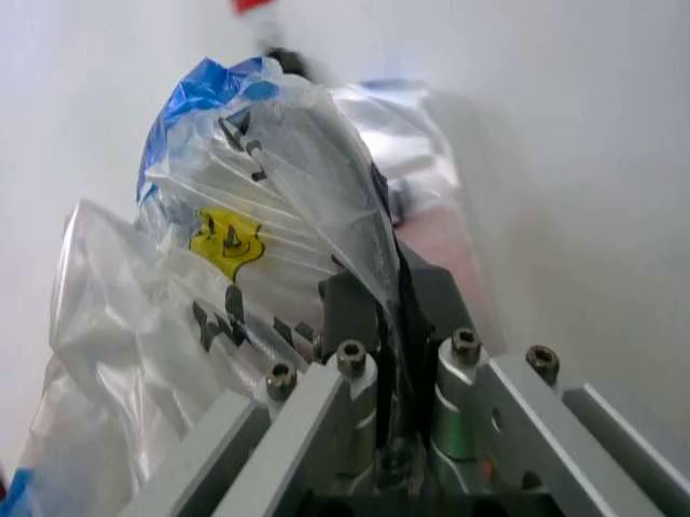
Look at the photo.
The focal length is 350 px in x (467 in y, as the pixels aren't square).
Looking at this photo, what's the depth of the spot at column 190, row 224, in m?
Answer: 0.177 m
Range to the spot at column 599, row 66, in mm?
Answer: 350 mm
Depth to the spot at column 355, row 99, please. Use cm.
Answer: 37.4 cm
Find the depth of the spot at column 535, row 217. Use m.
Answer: 0.385 m
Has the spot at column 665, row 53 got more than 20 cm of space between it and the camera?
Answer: Yes
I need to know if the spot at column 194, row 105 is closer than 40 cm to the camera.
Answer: Yes
